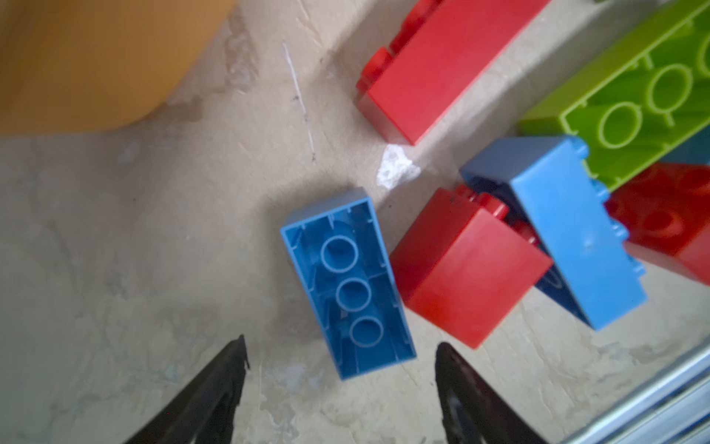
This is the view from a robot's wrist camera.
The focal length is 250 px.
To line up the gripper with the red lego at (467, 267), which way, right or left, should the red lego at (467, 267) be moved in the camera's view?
Left
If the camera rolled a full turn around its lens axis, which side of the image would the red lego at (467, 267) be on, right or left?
Right
